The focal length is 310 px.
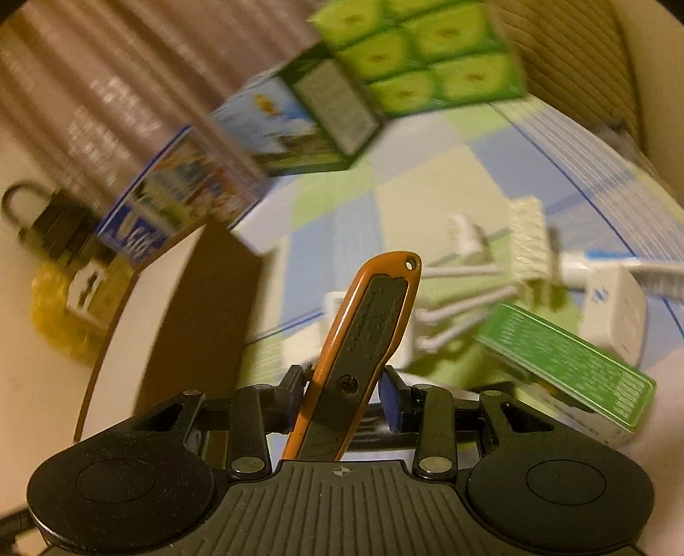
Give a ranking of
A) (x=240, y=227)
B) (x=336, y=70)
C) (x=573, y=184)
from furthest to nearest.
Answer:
(x=240, y=227) > (x=336, y=70) > (x=573, y=184)

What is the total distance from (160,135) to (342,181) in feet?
4.49

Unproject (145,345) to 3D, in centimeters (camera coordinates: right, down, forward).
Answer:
(-21.9, 5.5, 30.8)

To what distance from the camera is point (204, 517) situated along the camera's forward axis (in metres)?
0.04

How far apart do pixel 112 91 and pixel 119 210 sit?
1.22m

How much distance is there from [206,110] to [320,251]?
123.8 cm

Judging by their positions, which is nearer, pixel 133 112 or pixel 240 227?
pixel 240 227

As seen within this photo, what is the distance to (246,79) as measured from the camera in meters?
1.17

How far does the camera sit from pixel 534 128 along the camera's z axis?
0.32 meters

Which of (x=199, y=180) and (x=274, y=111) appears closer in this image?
(x=274, y=111)

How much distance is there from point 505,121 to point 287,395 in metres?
0.45

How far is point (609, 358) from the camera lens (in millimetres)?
122

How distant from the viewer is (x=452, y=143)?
0.39 metres

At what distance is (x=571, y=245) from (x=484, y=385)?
14.7cm

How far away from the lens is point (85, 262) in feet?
4.68

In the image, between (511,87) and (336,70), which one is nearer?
(511,87)

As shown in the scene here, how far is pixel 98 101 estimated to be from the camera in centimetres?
104.4

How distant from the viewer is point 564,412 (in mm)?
162

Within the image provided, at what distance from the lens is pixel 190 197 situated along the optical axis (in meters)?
0.56

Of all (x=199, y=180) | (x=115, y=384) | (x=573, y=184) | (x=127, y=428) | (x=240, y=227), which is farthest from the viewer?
(x=240, y=227)

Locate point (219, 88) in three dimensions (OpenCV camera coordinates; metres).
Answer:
(-0.547, -0.935, 1.146)

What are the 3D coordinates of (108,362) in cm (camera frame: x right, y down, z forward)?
(-36.1, 10.3, 39.4)

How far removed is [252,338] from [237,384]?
65 mm
